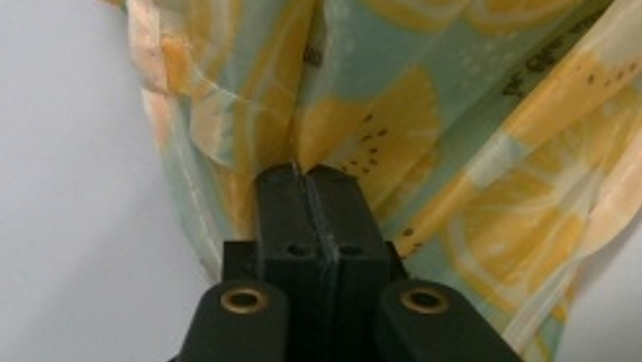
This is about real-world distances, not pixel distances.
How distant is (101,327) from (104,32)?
83mm

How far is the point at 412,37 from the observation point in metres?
0.109

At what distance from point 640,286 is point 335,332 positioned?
6.0 centimetres

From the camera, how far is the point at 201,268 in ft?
0.395

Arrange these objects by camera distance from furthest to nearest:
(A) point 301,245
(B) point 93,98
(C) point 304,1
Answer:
(B) point 93,98
(C) point 304,1
(A) point 301,245

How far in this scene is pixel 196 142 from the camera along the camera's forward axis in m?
0.100

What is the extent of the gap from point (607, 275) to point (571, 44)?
0.132 feet

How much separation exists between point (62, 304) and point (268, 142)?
0.243 ft

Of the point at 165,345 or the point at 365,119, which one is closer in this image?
the point at 365,119

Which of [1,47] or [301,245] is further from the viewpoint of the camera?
[1,47]

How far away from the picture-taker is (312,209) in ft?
0.309

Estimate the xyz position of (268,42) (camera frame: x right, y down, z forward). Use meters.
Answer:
(-0.010, -0.026, 0.105)

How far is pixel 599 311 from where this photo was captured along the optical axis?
0.351 feet

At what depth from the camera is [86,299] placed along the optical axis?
13.1 cm

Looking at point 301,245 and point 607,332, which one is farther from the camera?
point 607,332

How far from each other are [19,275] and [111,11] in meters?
0.079

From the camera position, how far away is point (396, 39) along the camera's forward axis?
10.8 centimetres

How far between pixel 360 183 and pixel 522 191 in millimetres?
28

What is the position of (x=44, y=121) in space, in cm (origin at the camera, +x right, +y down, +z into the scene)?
(-7.9, -1.7, 15.0)

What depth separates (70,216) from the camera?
0.456 ft

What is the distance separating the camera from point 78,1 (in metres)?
0.161

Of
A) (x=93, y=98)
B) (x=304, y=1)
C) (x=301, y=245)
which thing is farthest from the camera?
(x=93, y=98)

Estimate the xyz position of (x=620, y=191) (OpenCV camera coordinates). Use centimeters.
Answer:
(4.6, 0.2, 9.4)
